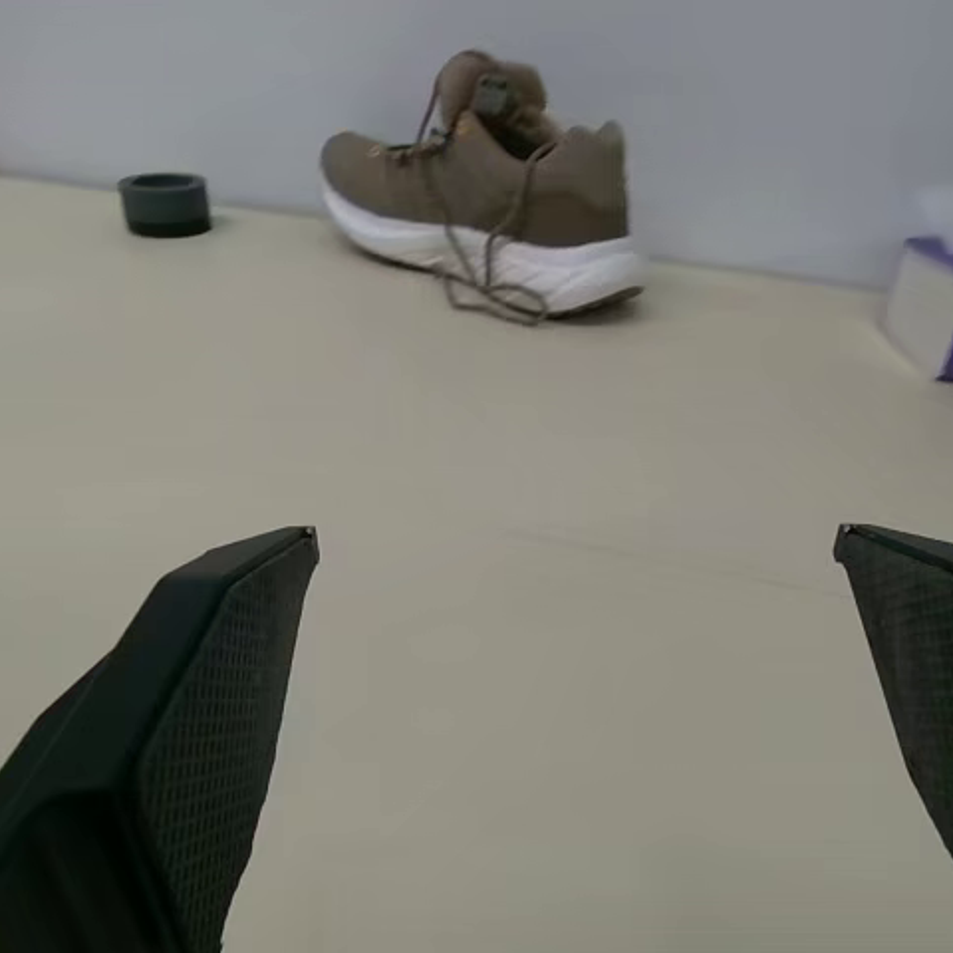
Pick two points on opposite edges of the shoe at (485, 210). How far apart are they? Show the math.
Physical span ≈ 12.6 cm
Edge pixels: (442, 281), (545, 116)
Span in pixels = sqrt((545 - 442)^2 + (281 - 116)^2) = 195 px
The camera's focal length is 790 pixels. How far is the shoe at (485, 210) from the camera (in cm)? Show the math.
Distance from the camera = focal length * physical span / span in pixels = 790 * 12.6 / 195 = 51.0 cm
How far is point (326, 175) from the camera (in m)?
0.58
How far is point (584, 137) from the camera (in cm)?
46.3
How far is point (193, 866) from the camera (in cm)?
6.6
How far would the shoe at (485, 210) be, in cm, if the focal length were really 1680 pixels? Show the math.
Distance from the camera = focal length * physical span / span in pixels = 1680 * 12.6 / 195 = 108.6 cm
